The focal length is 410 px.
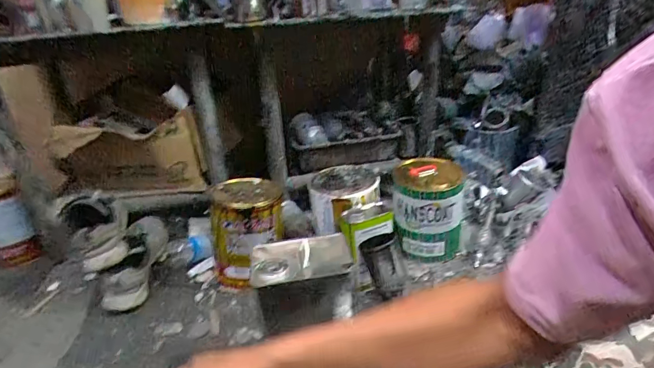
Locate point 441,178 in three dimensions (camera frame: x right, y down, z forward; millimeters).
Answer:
(254, -12, 903)

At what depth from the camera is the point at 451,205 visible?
898mm

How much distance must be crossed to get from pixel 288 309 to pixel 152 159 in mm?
598

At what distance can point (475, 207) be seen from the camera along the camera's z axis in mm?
1125

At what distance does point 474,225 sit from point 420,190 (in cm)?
28.4

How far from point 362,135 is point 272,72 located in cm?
33.3

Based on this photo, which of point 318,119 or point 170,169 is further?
point 318,119

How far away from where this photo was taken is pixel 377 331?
37.3 centimetres

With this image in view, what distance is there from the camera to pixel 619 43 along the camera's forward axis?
1.027 meters

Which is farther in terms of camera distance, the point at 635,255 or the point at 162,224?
the point at 162,224

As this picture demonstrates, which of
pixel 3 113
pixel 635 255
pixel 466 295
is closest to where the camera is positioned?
pixel 635 255

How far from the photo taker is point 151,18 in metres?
0.981

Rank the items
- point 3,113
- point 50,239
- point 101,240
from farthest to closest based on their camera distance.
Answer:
point 50,239 → point 3,113 → point 101,240

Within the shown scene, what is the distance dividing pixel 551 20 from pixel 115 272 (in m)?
1.215

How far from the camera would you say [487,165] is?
3.795 feet

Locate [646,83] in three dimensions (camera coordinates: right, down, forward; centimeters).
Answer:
(16.1, -5.0, 20.4)

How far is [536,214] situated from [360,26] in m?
0.594

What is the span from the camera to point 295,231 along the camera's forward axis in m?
1.065

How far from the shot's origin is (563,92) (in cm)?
115.0

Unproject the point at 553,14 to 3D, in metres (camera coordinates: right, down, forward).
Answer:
(0.574, -0.432, 1.030)

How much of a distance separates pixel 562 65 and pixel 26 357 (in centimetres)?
140.4

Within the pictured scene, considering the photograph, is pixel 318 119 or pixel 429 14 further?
pixel 318 119

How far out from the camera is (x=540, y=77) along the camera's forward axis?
1120mm
